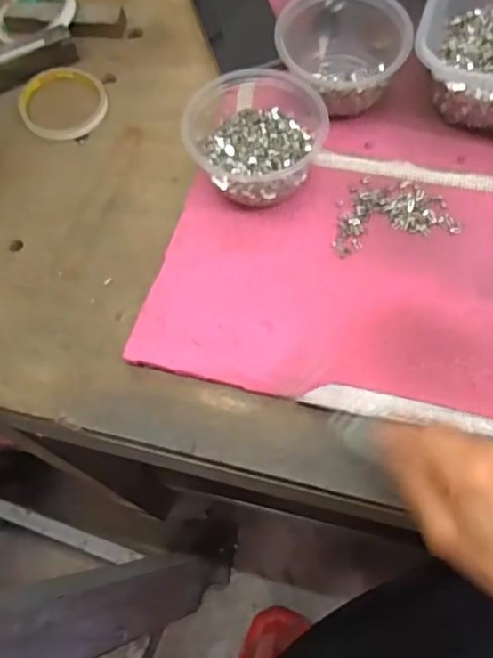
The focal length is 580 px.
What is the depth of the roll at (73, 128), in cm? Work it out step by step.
Edge pixels: (17, 104), (109, 104)
True size ≈ 9.0 cm
Size in the image = 109 - 17 = 92 px
Distance = focal length · true size / size in the image = 580 · 9.0 / 92 = 56.7 cm
